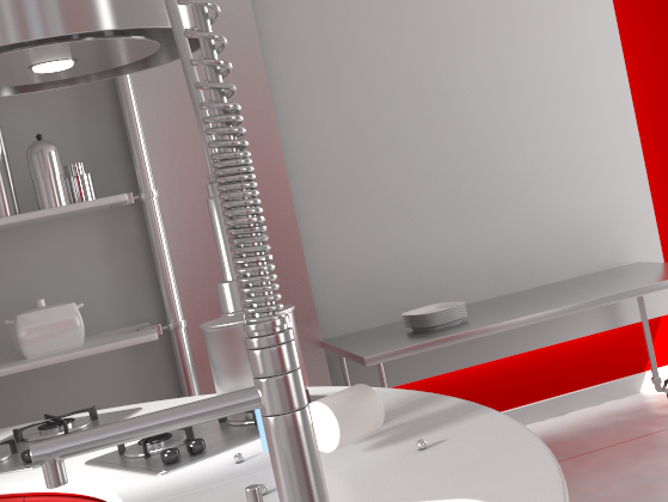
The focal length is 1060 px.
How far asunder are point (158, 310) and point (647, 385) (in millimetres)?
2469

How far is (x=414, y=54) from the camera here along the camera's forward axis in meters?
4.66

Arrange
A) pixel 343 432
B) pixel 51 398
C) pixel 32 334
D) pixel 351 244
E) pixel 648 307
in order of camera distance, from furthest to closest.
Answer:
pixel 648 307 > pixel 351 244 > pixel 51 398 > pixel 32 334 > pixel 343 432

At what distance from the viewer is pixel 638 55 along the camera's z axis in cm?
524

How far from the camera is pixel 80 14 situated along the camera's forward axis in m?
1.89

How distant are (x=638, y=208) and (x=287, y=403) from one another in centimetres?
431

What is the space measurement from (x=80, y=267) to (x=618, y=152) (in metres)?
2.47

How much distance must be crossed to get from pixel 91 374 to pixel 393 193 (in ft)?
4.86

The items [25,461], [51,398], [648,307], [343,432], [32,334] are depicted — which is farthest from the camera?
[648,307]

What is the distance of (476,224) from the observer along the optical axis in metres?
4.73

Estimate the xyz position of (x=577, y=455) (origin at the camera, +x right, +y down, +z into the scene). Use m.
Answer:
(1.02, 0.86, 4.41)

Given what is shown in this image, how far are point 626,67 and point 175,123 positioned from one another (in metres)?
2.32

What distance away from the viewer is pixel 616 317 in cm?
489

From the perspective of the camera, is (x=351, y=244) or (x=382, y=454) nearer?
(x=382, y=454)

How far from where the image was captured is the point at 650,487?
3.83 metres

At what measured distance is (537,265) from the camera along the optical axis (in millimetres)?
4798

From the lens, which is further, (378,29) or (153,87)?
(378,29)

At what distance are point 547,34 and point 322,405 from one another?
358cm

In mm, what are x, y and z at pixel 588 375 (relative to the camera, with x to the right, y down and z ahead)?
(1255, 616, 5186)

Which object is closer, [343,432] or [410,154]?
[343,432]

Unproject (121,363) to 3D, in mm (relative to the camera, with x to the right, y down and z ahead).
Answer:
(-864, 459, 4380)

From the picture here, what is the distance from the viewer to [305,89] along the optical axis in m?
4.55

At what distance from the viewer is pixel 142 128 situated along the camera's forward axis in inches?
161
